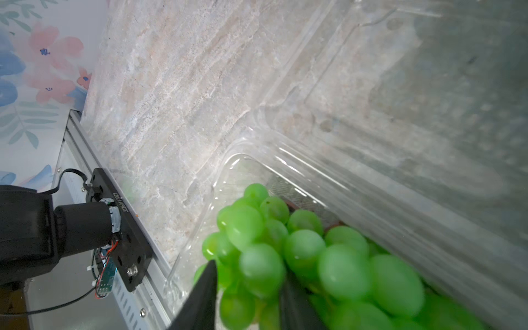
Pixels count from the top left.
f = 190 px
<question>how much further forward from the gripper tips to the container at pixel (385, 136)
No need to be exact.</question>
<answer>51 mm</answer>
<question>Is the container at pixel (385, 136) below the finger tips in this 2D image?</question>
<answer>No</answer>
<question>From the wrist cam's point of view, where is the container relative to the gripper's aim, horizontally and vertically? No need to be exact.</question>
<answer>Right 83 mm, up 50 mm</answer>
